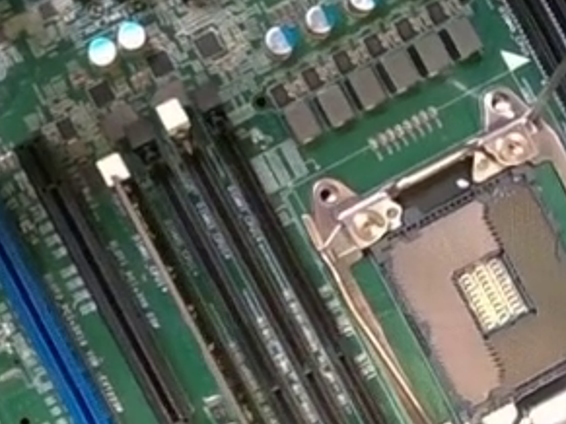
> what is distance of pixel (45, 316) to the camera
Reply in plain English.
Roughly 20.3 centimetres.
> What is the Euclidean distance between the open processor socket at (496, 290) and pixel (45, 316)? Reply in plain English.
12.8 centimetres or so.
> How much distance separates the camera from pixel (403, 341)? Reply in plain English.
I'd say 22.6 centimetres.
